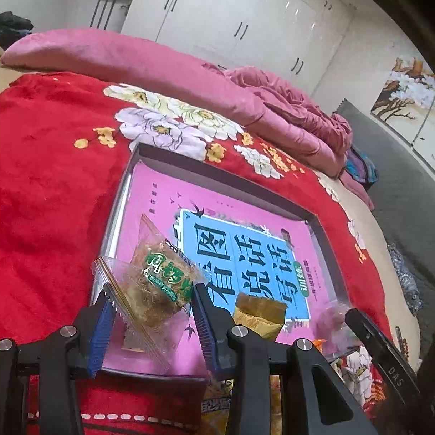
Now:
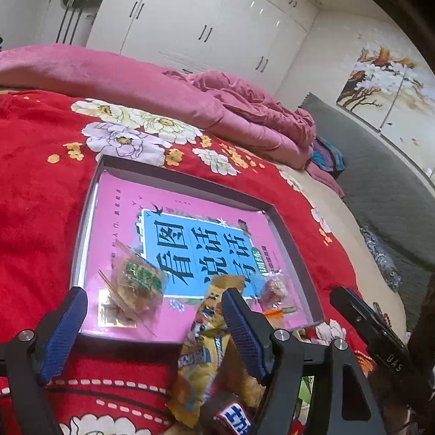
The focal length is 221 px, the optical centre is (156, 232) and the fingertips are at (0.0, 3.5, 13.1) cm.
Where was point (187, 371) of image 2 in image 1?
[213, 416]
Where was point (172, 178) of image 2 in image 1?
[215, 176]
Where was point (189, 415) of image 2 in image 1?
out of view
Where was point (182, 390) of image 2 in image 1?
out of view
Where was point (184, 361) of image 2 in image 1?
[209, 406]
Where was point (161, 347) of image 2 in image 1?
[183, 387]
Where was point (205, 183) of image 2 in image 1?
[250, 185]
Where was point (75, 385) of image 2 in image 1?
[87, 419]
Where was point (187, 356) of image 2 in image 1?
[212, 401]
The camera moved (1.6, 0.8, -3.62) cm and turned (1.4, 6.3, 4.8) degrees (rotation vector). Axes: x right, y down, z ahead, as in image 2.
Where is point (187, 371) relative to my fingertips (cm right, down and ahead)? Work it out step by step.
In image 1: (213, 416)
Lens distortion: too large to triangulate
Estimated depth: about 12.9 cm
Right of the camera: about 2.1 cm
Down from the camera: about 9.5 cm
Offset = (right, down, depth) - fingertips = (2.1, 9.5, 12.9) - (0.0, 3.5, 13.1) = (2.1, 6.0, -0.2) cm
Would the fingertips close on that exact spot? no
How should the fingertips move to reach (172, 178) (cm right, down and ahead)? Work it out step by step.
In image 1: (215, 176)
Lens distortion: too large to triangulate
Estimated depth: about 31.6 cm
Right of the camera: about 2.3 cm
Down from the camera: about -7.9 cm
Offset = (right, down, depth) - fingertips = (2.3, -7.9, 31.6) - (0.0, 3.5, 13.1) = (2.3, -11.4, 18.5) cm
Would the fingertips close on that exact spot? no
